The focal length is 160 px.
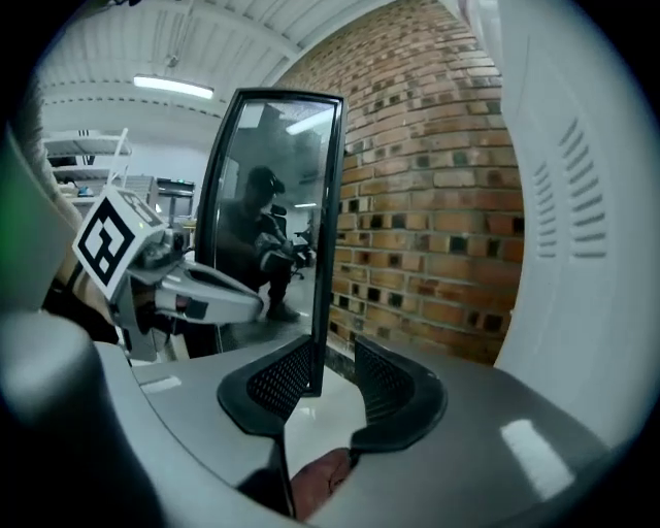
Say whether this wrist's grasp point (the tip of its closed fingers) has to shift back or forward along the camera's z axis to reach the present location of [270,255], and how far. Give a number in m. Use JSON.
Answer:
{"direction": "forward", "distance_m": 0.295}

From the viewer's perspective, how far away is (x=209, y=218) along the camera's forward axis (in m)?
0.352

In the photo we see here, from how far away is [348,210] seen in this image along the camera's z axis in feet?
1.814

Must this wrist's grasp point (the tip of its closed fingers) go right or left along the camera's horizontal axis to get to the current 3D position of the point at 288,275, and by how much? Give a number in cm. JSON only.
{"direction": "left", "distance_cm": 11.4}

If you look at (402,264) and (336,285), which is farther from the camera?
(336,285)

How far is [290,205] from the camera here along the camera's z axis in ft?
1.305

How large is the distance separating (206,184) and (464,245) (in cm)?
68.9

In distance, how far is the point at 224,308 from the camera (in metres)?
0.130

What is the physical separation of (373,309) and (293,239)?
1.090 feet

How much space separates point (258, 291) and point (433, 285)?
474mm

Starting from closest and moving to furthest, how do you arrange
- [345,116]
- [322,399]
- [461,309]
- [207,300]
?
[207,300]
[461,309]
[345,116]
[322,399]

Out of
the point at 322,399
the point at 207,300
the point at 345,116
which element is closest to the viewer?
the point at 207,300

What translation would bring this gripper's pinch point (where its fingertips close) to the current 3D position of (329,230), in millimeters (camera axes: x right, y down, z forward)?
(-1, -126, 283)

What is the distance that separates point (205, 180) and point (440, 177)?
25.18 inches

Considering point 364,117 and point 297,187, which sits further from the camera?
point 364,117

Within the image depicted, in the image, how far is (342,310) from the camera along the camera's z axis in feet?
1.877

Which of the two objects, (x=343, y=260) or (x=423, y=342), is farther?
(x=343, y=260)

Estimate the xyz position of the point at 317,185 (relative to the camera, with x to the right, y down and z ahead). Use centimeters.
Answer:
(-4.2, -20.3, 40.1)

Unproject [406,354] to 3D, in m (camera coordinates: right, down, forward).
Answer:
(0.043, 0.055, 0.077)

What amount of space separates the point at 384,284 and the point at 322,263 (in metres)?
0.206

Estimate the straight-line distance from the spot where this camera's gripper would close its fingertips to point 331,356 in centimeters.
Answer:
59.6

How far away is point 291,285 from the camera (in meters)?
0.418

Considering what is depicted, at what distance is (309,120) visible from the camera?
379 millimetres

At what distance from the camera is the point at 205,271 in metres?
0.159

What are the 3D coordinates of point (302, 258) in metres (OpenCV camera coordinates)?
(-0.081, -0.002, 0.416)

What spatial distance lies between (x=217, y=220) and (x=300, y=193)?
0.242 meters

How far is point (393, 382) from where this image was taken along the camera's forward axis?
2.65 inches
